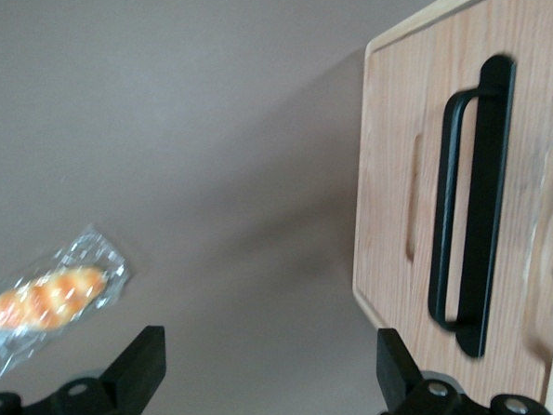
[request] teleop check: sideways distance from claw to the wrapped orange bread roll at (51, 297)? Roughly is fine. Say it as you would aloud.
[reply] Left twenty-six centimetres
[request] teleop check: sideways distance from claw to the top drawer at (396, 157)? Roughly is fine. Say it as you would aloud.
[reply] Right twelve centimetres
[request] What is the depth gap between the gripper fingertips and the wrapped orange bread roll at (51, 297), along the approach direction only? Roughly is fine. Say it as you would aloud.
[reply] Twenty-two centimetres
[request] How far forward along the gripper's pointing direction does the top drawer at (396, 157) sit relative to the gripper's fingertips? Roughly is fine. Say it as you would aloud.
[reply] Twenty-two centimetres
